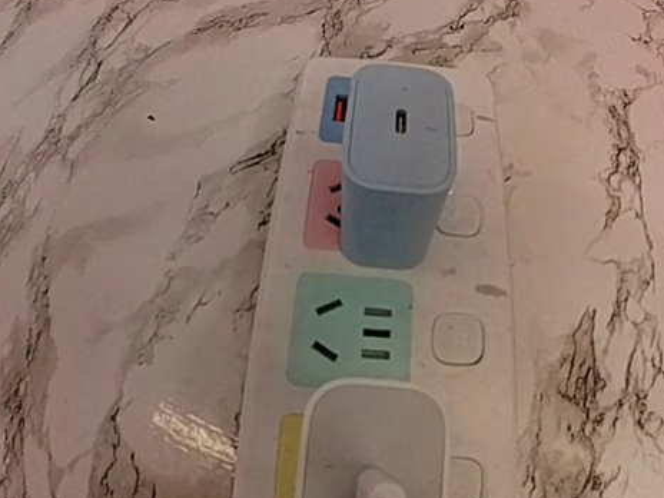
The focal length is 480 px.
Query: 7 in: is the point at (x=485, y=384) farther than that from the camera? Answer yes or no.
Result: No
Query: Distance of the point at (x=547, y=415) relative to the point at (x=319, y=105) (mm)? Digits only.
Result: 141
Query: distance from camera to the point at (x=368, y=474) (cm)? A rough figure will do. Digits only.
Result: 8
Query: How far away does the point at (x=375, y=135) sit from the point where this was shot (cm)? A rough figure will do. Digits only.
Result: 11
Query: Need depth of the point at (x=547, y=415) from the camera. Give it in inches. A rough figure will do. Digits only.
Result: 6
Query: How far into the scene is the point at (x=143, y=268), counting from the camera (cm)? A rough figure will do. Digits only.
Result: 18
